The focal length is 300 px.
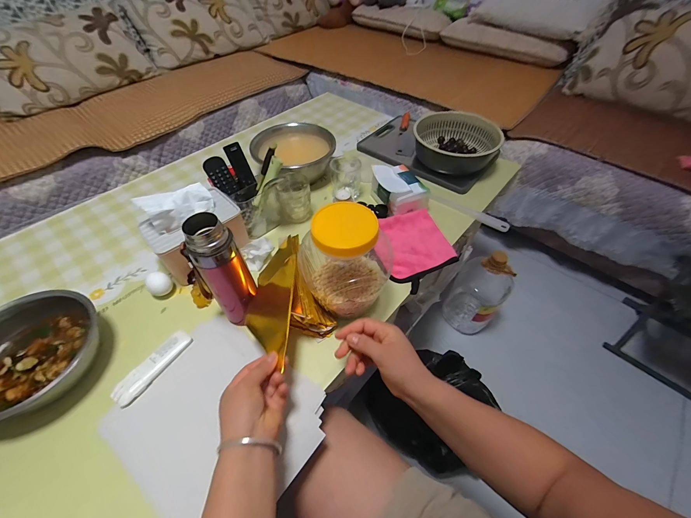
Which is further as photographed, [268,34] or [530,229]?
[268,34]

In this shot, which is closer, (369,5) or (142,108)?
(142,108)

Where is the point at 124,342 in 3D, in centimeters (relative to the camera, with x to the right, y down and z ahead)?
(-38.5, 14.6, 51.5)

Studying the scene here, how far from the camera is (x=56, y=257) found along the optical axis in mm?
637

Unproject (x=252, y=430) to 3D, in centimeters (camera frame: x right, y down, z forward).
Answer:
(-10.1, 18.8, 32.3)

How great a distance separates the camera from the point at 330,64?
154.0 centimetres

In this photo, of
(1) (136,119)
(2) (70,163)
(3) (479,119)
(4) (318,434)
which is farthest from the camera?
(1) (136,119)

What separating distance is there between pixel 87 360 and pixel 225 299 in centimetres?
23.4

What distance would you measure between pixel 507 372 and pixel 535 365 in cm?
12.3

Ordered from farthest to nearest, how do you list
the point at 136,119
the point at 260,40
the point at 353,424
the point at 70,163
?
the point at 260,40, the point at 136,119, the point at 70,163, the point at 353,424

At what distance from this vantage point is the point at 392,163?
0.848 metres

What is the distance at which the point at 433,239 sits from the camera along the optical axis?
2.030 ft

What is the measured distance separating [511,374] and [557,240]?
0.681m

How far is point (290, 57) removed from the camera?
64.49 inches

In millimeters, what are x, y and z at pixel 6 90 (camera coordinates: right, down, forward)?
(-1313, -652, 1144)

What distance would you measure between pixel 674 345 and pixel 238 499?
1.446 m

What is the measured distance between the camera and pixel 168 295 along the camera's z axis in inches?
22.27

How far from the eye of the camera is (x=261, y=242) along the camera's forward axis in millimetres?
608

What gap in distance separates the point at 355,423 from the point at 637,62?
141.2cm

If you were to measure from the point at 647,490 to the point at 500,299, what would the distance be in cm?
99.6

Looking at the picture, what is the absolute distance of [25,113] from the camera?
1.184 metres

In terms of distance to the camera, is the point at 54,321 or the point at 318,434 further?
the point at 54,321

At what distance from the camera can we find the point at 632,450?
45.17 inches
